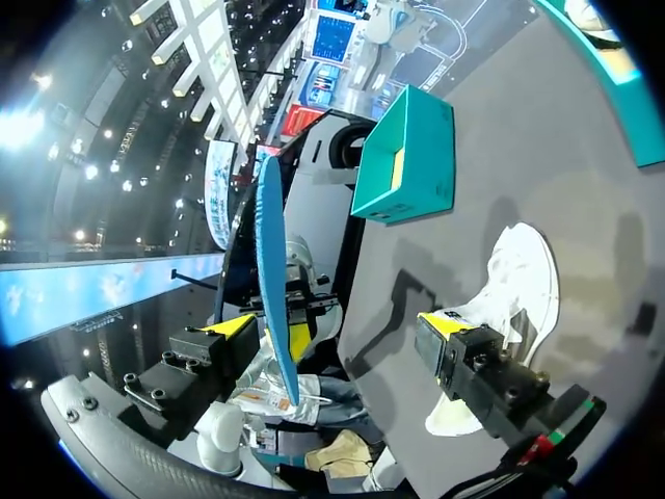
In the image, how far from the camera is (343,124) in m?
2.840

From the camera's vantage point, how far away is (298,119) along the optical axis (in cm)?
644.5

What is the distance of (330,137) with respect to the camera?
2763mm

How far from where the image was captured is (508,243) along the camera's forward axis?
0.717ft

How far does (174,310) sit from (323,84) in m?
9.140

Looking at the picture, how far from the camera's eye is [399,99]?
48.9cm

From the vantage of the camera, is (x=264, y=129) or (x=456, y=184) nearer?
(x=456, y=184)

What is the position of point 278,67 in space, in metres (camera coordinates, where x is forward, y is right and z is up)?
(6.191, -2.178, 6.460)

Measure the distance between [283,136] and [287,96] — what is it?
5.787ft

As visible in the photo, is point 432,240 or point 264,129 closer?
point 432,240

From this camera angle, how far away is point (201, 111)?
4989mm

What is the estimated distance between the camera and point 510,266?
0.656 ft

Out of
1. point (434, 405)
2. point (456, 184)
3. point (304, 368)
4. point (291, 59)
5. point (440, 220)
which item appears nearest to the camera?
point (434, 405)

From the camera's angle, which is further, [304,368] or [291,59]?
[291,59]

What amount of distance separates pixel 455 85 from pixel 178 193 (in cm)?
722.4

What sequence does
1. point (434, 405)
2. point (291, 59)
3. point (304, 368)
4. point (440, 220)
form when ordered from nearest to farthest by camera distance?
point (434, 405)
point (440, 220)
point (304, 368)
point (291, 59)

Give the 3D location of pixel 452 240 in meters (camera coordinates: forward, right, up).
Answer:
(0.417, 0.241, -0.003)

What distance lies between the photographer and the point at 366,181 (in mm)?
759

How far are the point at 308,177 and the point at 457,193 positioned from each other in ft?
7.931

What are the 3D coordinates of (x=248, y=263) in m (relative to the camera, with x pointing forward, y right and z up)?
(2.592, -1.101, -0.300)

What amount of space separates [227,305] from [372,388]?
240.7cm

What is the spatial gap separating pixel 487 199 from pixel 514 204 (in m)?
0.069

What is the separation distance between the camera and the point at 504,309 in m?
0.170
